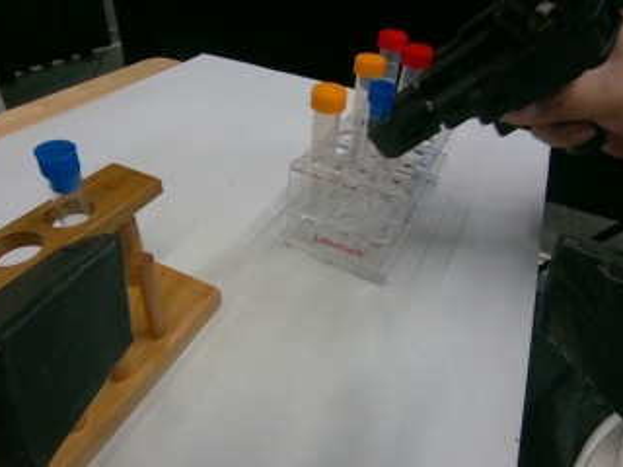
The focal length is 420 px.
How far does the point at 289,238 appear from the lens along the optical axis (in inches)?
12.67

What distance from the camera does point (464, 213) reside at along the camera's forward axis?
0.372m

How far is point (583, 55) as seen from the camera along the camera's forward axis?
210mm

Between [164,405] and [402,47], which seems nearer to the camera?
[164,405]

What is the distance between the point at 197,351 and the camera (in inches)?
9.55

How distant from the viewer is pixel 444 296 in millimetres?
293

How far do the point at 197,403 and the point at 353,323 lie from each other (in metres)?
0.104

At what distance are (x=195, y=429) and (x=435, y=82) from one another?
0.246 meters

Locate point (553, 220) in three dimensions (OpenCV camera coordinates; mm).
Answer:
(759, -40, 1353)

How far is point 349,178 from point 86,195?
149 millimetres

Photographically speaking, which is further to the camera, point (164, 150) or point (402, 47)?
point (164, 150)

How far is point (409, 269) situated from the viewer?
1.024 ft

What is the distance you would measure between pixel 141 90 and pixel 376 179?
0.391 metres

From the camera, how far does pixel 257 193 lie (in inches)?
14.63

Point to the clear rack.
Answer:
(347,238)

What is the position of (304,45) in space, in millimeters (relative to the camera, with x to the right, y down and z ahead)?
(-19, -494, 1110)

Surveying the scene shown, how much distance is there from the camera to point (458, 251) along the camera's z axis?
33.1 cm

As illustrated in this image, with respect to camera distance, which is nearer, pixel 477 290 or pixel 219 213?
pixel 477 290
